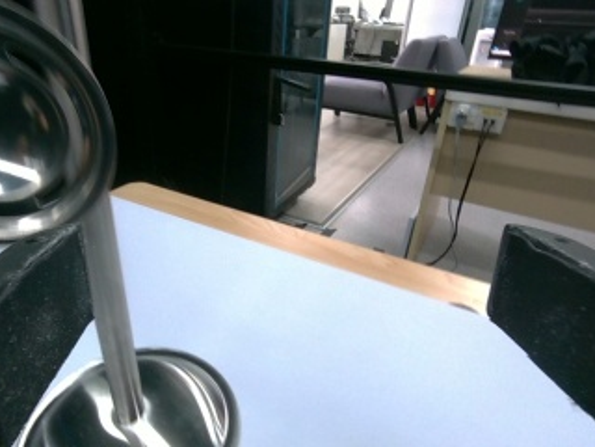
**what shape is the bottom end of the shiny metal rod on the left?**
it's round, like a shallow dish or disc.

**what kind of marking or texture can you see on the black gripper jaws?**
they have small pale specks scattered over them.

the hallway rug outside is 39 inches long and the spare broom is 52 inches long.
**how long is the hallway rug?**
39 inches

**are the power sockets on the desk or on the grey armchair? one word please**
desk

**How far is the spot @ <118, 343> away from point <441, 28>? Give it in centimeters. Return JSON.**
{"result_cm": 483.7}

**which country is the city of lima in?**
lima is in peru.

